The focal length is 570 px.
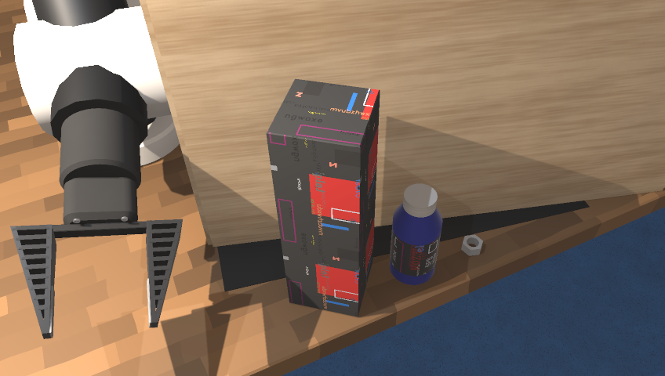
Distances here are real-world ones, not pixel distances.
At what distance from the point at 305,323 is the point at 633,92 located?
381mm

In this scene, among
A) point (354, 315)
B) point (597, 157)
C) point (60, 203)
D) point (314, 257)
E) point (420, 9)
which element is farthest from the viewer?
point (60, 203)

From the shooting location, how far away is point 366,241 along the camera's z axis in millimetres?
516

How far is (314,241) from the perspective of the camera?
482 millimetres

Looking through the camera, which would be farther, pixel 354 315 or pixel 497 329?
pixel 497 329

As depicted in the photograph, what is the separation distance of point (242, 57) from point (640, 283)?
47.87 inches

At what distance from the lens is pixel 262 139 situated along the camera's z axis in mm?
519

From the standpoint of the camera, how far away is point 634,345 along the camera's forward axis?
1.216 meters

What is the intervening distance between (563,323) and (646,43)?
895 millimetres

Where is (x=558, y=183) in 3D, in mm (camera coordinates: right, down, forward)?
(245, -5, 622)

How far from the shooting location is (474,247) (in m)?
0.592

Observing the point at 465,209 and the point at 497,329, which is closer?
the point at 465,209

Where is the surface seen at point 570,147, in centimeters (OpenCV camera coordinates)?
(24.3, -4.1, 58.4)

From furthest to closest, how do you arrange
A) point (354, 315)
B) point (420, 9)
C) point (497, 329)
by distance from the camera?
point (497, 329), point (354, 315), point (420, 9)

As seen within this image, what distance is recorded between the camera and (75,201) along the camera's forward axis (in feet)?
1.436

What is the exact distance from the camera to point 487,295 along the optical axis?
1313mm

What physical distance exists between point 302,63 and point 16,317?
374mm

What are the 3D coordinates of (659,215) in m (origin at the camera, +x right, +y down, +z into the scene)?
(0.840, 0.070, 1.473)

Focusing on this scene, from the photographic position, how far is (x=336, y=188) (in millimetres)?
430

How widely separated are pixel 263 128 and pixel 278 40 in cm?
8.9

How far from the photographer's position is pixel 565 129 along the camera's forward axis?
0.565 metres

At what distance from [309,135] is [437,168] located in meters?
0.213

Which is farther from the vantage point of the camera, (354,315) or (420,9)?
(354,315)
